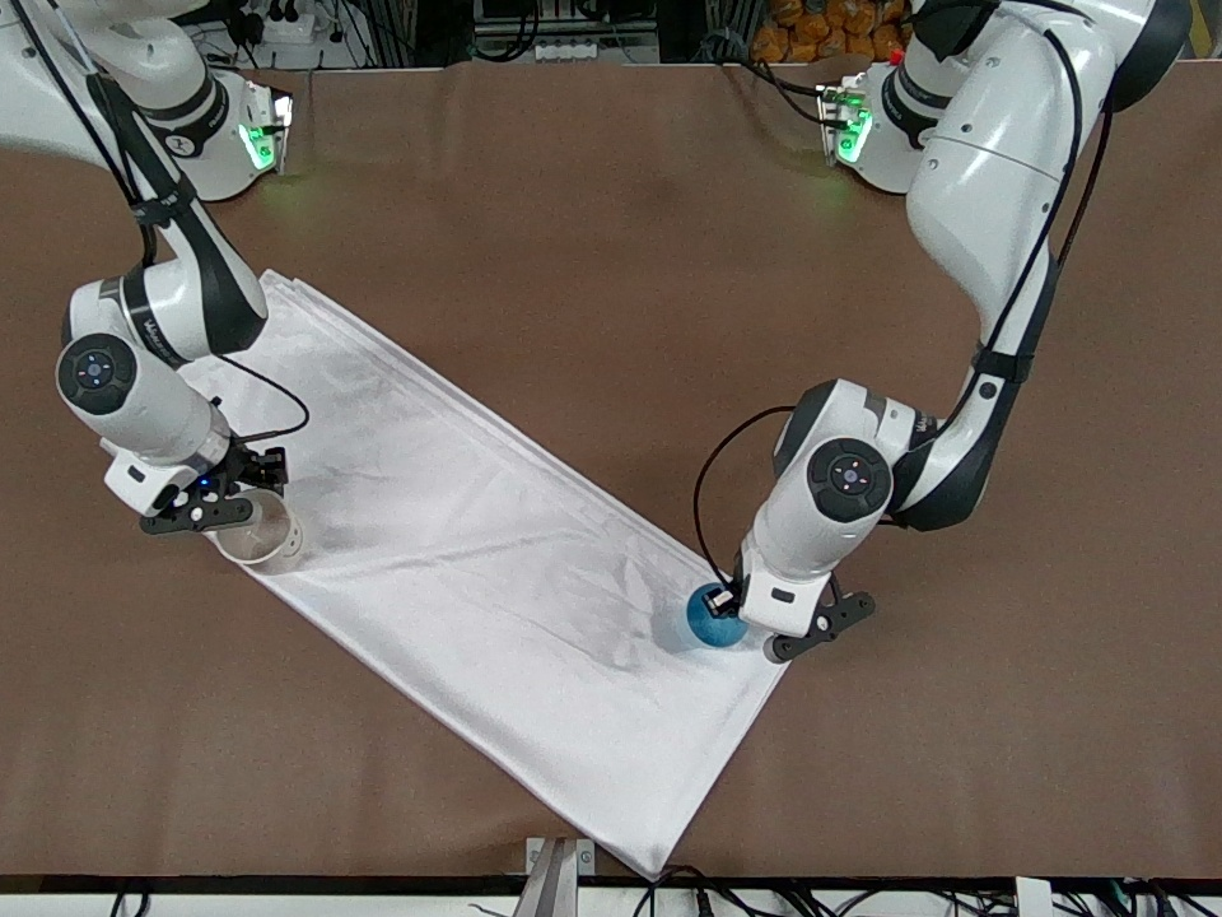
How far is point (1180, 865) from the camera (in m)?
0.94
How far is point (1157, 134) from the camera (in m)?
1.29
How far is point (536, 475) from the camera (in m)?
1.10
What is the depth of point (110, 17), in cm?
101.7
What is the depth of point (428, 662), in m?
1.03
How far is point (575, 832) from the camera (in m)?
0.95
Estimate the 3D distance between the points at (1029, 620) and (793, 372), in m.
0.43
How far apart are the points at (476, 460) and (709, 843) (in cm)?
54.1
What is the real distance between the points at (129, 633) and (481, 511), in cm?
46.8
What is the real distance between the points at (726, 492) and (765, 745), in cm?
31.5
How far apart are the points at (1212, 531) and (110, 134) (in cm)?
131.4
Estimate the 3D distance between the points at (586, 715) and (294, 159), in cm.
93.6
